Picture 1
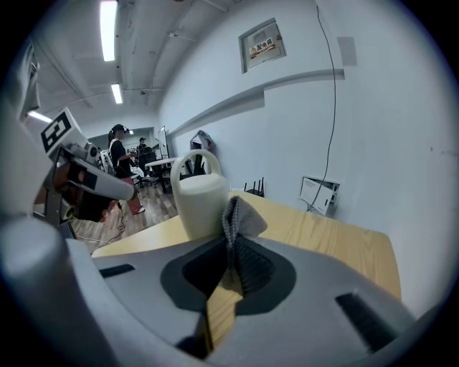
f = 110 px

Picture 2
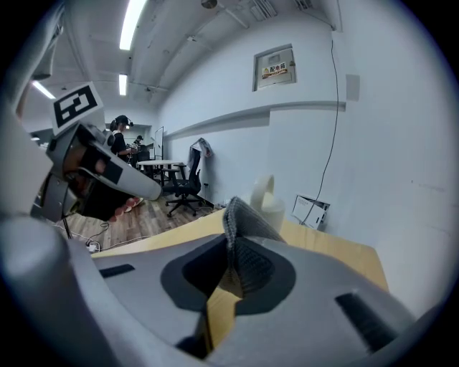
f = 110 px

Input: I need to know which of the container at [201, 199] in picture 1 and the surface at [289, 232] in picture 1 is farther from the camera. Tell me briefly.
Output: Probably the surface at [289, 232] in picture 1.
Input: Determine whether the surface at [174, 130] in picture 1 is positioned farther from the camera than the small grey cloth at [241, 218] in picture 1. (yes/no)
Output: Yes.
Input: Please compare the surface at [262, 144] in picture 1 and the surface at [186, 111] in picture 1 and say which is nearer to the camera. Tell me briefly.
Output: Going with the surface at [262, 144] in picture 1.
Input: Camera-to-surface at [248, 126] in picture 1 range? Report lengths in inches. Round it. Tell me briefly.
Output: 43 inches or so.
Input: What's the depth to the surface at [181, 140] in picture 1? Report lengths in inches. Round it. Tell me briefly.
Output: Approximately 101 inches.
